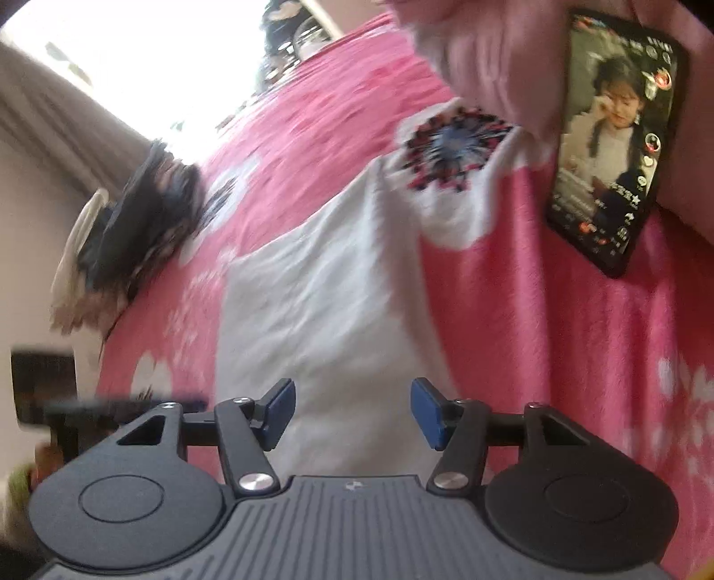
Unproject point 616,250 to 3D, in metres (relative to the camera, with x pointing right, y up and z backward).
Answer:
(0.150, 0.032, -0.147)

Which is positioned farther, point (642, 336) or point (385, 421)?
point (385, 421)

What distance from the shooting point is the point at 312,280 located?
0.30m

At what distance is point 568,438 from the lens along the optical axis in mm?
68

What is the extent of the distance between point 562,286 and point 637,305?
5.3cm

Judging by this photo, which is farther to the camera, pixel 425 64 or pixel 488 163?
pixel 425 64

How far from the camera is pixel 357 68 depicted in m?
0.53

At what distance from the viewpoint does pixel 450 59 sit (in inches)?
7.30

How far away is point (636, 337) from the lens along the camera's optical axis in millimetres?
142

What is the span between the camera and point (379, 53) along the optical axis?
51.9 centimetres

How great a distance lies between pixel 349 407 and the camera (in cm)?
22.7

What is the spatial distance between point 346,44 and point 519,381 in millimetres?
876

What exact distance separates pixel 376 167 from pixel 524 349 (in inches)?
9.41

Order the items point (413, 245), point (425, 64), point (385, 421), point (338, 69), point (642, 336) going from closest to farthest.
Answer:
point (642, 336) → point (385, 421) → point (413, 245) → point (425, 64) → point (338, 69)

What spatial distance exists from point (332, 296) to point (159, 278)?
48.0 centimetres

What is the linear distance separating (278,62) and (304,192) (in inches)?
88.21

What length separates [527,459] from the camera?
60mm

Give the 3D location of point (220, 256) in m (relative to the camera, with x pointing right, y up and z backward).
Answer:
(-0.197, 0.071, -0.448)

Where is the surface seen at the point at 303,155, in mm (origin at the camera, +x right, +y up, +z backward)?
(-79, 220, -449)

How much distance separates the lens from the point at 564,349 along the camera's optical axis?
16.8 cm

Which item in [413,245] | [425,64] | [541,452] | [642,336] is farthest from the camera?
[425,64]

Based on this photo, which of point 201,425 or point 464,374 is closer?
point 201,425

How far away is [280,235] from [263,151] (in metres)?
0.28
